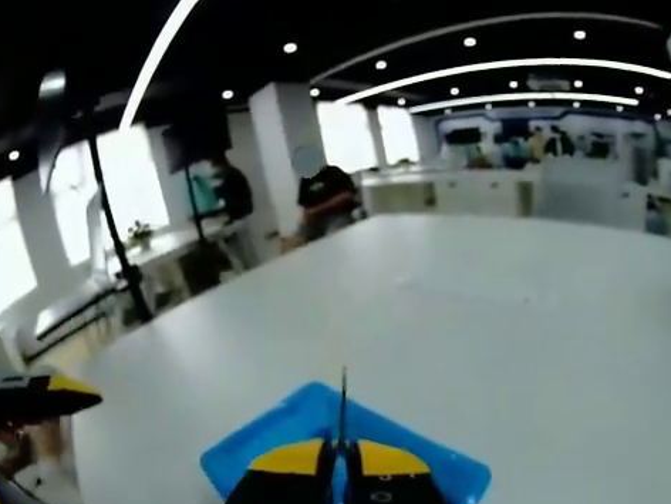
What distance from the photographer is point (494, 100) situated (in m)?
4.399

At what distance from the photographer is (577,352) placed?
24.8 centimetres

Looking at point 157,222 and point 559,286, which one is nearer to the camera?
point 559,286

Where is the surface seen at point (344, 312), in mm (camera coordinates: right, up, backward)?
(15, -96, -470)

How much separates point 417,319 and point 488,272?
0.665 feet

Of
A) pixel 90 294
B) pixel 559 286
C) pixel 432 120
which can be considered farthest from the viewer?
pixel 432 120

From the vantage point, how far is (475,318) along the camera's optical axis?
37.3 centimetres

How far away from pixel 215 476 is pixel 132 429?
213 millimetres

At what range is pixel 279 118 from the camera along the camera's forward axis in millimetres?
3504

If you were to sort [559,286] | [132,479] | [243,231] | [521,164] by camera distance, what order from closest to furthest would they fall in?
1. [132,479]
2. [559,286]
3. [243,231]
4. [521,164]

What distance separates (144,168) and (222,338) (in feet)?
12.661

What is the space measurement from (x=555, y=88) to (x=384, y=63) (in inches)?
108.36

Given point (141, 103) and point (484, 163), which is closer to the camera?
point (141, 103)

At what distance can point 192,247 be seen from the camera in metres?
1.933

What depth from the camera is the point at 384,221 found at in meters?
1.092

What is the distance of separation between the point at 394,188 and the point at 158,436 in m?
3.058

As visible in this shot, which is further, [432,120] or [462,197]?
[432,120]

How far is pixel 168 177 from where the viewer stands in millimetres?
3506

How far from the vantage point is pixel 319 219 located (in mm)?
2291

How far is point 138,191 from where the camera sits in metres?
3.245

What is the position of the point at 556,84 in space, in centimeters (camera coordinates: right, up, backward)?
(342.7, 283.0, -326.2)

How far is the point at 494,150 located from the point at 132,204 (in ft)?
17.236

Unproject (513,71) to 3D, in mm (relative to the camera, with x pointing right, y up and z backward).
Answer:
(2877, 3112, -3684)
